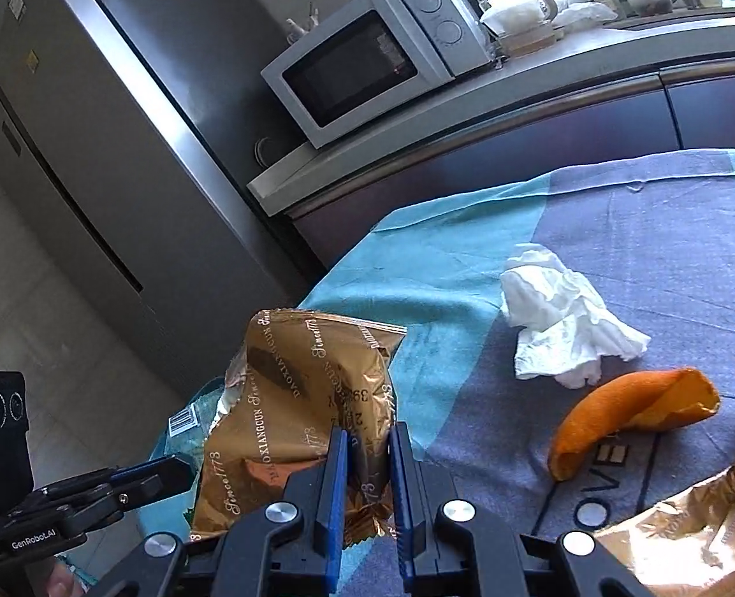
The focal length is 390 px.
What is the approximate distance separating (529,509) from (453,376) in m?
0.09

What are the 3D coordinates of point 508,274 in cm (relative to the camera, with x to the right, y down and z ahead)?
(7.0, -1.3, 18.5)

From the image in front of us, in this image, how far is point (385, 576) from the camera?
135mm

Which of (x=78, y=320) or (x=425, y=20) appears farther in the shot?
(x=78, y=320)

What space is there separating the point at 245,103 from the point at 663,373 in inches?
37.21

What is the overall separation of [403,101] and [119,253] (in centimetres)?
82.0

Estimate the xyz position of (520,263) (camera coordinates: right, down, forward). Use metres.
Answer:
(0.090, -0.022, 0.218)

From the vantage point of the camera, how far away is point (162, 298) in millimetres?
975

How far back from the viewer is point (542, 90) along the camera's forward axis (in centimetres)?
46.2

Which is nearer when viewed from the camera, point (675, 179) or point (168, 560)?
point (168, 560)

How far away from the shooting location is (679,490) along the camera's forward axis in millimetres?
94

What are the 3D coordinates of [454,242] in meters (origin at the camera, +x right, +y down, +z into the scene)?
(0.076, -0.050, 0.336)

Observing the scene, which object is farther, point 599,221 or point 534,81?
point 534,81

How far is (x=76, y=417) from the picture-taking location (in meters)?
1.06

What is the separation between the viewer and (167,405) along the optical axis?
4.473ft

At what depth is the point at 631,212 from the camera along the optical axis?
0.23 metres

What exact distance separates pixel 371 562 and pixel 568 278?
0.540ft

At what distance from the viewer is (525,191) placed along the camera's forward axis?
326mm

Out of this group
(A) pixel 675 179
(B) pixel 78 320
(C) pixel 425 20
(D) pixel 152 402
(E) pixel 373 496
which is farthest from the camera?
(D) pixel 152 402

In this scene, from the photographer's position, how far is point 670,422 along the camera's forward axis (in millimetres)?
109

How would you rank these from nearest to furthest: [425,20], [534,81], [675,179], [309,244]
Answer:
[675,179]
[534,81]
[425,20]
[309,244]

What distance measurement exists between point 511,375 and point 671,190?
0.20 meters

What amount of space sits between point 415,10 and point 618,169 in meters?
0.56
